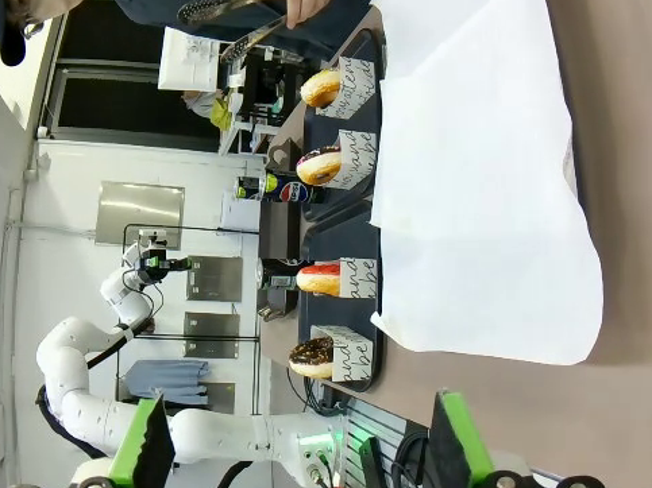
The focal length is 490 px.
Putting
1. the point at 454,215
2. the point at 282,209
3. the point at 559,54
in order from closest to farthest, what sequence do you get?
1. the point at 559,54
2. the point at 454,215
3. the point at 282,209

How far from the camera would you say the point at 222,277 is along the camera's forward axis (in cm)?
369.5

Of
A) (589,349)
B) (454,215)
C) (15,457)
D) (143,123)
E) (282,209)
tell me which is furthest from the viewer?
(143,123)

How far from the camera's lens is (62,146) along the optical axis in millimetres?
3665

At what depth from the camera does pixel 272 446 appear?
105.7cm

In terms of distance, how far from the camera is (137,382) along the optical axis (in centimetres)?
336.2

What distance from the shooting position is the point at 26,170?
3543 millimetres

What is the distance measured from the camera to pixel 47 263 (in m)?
3.483

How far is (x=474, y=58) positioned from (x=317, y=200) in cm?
49.4

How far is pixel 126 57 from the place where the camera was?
3922 millimetres

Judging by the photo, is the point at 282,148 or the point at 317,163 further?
the point at 282,148

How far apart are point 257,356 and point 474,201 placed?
11.317 ft

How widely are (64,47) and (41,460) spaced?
3.614 metres

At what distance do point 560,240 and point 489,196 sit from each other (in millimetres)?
84

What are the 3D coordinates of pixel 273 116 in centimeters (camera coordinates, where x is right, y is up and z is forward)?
(-35.7, 89.0, 331.4)

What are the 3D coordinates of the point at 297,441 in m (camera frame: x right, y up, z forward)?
(-0.060, -0.451, 1.053)

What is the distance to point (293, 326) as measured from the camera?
993 mm

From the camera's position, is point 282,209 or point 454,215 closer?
point 454,215

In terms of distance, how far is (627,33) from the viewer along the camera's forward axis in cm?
28.0

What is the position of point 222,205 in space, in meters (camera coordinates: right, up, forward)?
(-0.854, 0.322, 3.967)

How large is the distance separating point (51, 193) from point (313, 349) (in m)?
3.714

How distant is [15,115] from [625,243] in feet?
13.592

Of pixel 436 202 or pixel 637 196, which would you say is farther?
pixel 436 202
